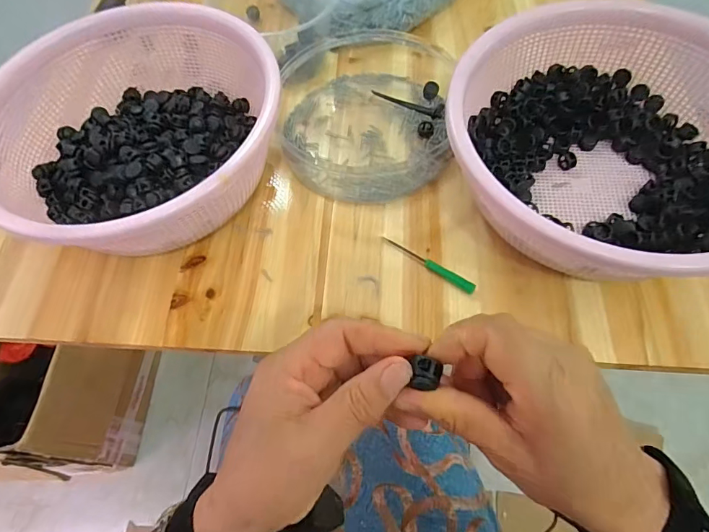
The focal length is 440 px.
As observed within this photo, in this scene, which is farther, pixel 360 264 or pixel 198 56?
pixel 198 56

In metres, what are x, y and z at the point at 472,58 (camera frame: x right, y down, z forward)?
(0.104, -0.184, 0.392)

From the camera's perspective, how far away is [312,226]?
44.3cm

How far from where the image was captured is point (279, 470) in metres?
0.200

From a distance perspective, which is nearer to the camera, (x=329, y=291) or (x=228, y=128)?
(x=329, y=291)

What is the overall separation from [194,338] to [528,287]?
301mm

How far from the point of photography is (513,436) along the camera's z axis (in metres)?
0.201

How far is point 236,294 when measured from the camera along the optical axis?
0.411m

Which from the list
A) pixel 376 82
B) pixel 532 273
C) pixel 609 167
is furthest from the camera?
pixel 376 82

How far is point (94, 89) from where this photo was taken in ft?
1.914

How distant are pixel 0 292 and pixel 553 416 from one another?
496 mm

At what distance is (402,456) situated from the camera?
1.858 feet

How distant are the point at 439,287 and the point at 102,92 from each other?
51.1 cm

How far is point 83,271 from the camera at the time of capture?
0.434m

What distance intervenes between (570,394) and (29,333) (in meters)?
0.450

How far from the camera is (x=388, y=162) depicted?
468 millimetres

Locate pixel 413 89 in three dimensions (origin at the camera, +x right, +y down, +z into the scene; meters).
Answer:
(0.069, -0.208, 0.520)

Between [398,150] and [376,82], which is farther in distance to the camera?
[376,82]

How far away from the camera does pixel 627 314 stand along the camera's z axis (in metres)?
0.381

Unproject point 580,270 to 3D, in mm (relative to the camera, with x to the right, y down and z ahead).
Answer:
(180, 4, 352)

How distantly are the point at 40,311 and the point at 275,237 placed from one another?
0.229 metres

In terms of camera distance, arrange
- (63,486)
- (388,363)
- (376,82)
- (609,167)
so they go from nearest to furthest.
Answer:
(388,363) → (609,167) → (376,82) → (63,486)

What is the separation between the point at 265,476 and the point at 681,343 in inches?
13.97
